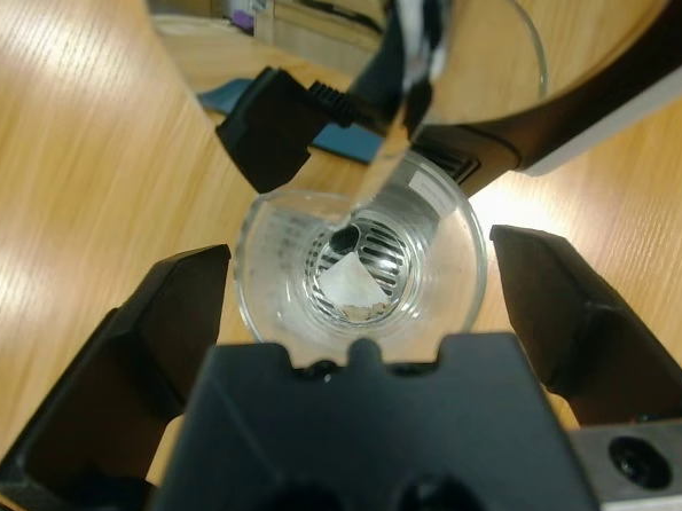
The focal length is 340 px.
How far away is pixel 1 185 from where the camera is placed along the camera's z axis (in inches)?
8.30

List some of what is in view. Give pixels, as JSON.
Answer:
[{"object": "spout", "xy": [384, 155]}, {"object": "glass cup", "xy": [360, 274]}]

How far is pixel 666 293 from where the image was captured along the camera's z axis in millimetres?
196

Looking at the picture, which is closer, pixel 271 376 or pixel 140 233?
pixel 271 376

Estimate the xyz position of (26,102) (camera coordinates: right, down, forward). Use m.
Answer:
(-0.191, -0.093, 0.214)

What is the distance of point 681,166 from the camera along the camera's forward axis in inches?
7.92

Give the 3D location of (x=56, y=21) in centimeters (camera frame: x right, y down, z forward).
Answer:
(-17.7, -14.6, 21.7)

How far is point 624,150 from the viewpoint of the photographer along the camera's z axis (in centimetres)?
20.3

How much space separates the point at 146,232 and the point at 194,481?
0.196 m

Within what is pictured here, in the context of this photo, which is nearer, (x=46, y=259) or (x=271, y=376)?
(x=271, y=376)

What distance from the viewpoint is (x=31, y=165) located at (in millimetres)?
211

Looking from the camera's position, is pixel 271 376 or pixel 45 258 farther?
pixel 45 258

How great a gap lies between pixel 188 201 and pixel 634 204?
0.270 metres

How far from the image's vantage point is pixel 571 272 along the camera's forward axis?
3.15 inches

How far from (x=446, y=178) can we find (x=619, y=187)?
173 mm

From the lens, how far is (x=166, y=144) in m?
0.210

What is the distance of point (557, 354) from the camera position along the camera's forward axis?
8.0 centimetres

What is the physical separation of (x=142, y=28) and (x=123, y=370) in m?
0.229
